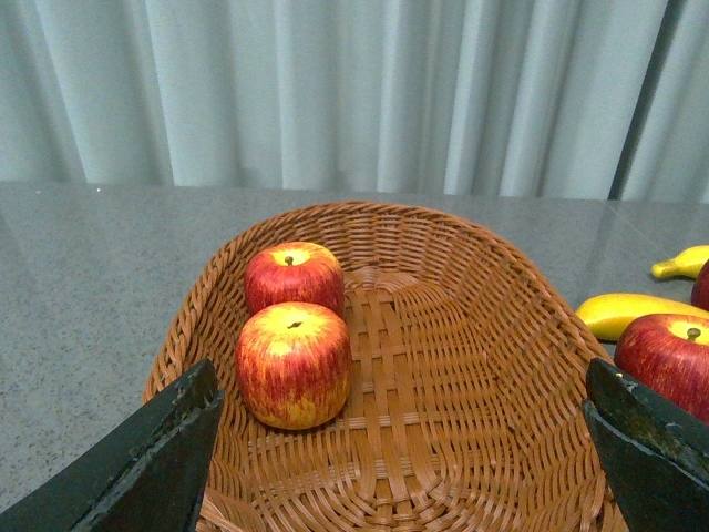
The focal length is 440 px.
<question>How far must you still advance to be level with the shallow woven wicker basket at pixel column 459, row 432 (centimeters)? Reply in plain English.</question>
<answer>Depth-wise, along the approach, the shallow woven wicker basket at pixel column 459, row 432 lies in front of the fingers by 10 centimeters.</answer>
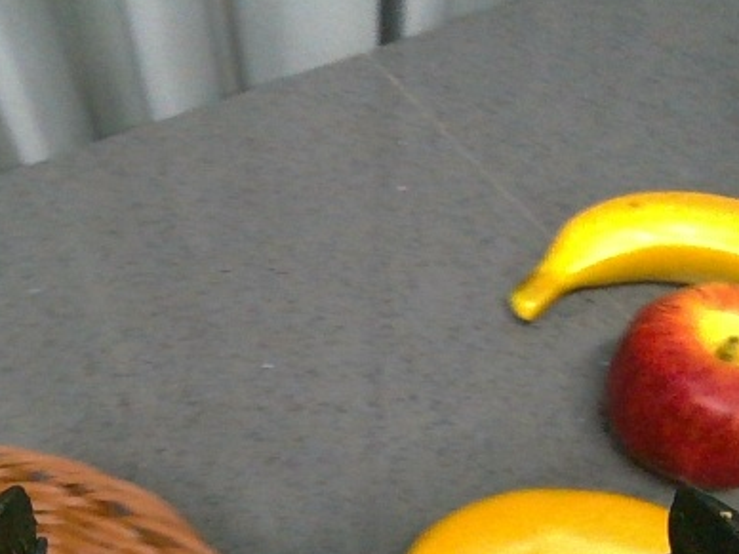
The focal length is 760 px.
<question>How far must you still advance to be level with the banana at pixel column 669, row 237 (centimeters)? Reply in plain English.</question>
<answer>Depth-wise, along the approach, the banana at pixel column 669, row 237 lies in front of the fingers by 23 centimeters.</answer>
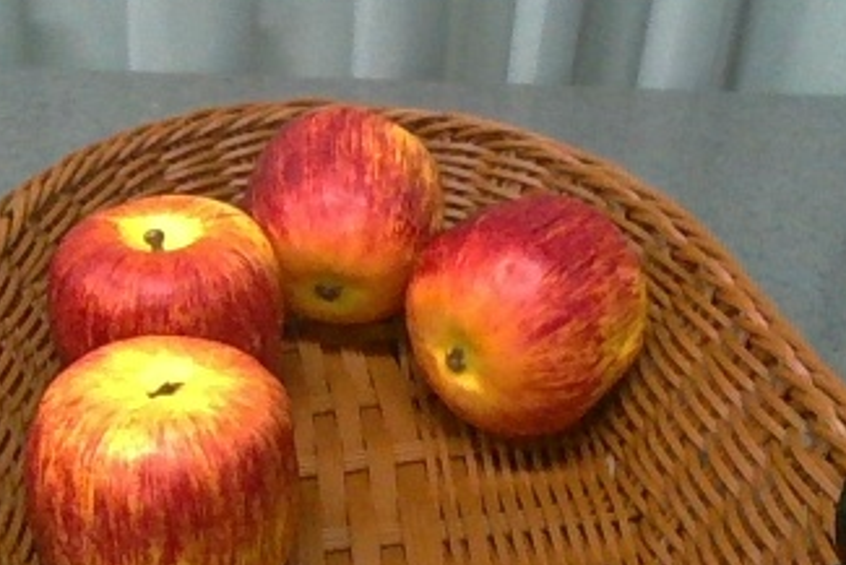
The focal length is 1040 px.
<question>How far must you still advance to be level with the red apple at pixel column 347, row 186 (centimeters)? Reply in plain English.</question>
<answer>Depth-wise, along the approach, the red apple at pixel column 347, row 186 lies in front of the fingers by 23 centimeters.</answer>
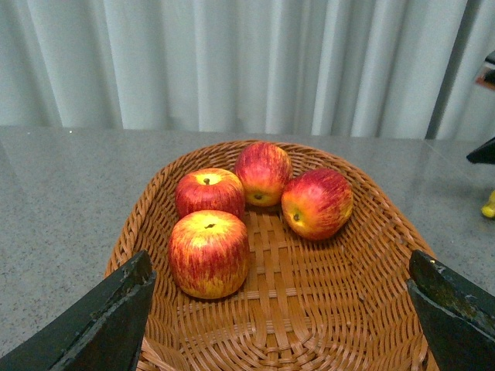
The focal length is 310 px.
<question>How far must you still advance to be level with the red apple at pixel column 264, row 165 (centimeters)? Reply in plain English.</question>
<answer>Depth-wise, along the approach, the red apple at pixel column 264, row 165 lies in front of the fingers by 23 centimeters.</answer>
